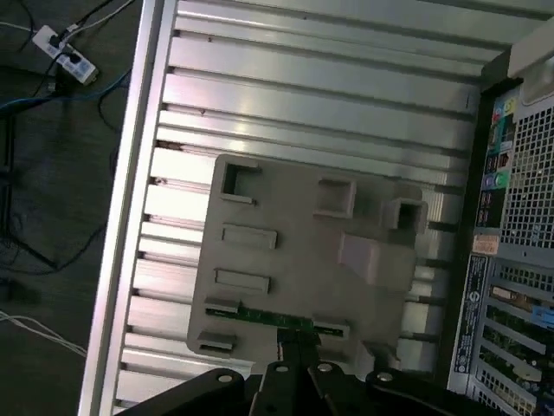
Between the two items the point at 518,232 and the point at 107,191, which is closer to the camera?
the point at 518,232

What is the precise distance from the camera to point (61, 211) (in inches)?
47.03

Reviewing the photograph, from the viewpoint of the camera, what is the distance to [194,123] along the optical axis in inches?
14.30

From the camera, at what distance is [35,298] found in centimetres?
120.1

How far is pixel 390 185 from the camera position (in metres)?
0.35

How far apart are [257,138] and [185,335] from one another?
22.3cm

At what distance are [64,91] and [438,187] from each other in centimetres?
128.4

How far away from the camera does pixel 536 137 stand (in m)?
0.28

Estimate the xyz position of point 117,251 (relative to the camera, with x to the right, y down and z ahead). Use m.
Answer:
(-0.168, 0.041, 0.363)

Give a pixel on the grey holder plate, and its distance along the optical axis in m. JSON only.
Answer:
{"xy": [294, 243], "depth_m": 0.354}

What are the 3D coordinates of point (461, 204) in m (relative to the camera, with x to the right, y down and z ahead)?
(0.197, -0.010, 0.360)

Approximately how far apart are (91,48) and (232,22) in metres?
1.09

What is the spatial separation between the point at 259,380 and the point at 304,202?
0.817 feet

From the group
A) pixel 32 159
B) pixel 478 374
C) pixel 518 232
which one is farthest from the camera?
pixel 32 159

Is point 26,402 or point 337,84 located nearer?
point 337,84

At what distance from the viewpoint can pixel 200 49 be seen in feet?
1.19

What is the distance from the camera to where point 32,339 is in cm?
121.0

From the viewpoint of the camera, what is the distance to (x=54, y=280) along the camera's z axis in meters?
1.20
